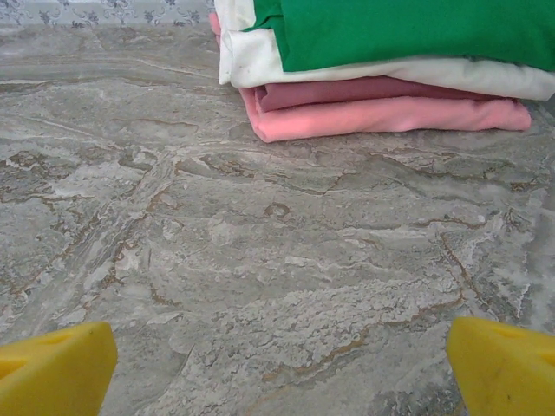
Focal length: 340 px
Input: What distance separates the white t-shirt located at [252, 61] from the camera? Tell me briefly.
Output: Somewhere near 224 millimetres.
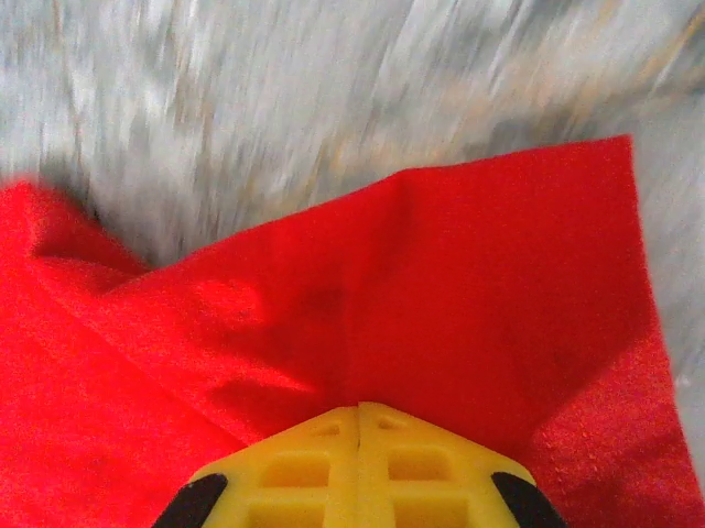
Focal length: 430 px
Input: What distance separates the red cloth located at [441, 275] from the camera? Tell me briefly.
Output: Somewhere near 82 millimetres.
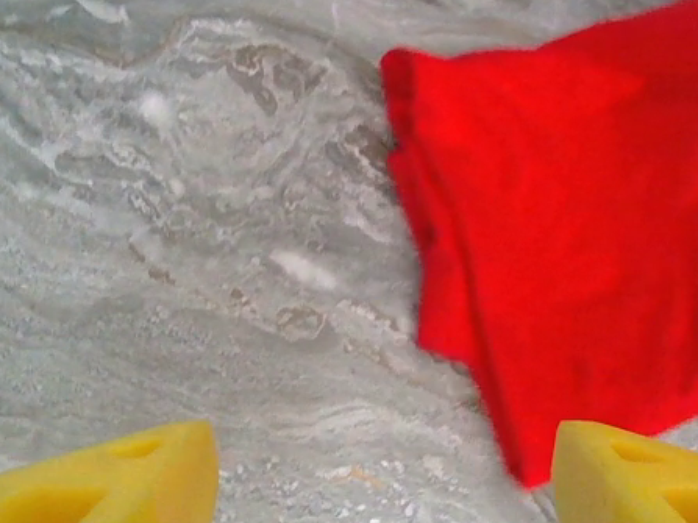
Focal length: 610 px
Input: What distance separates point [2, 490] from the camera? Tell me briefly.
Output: Somewhere near 72 millimetres.
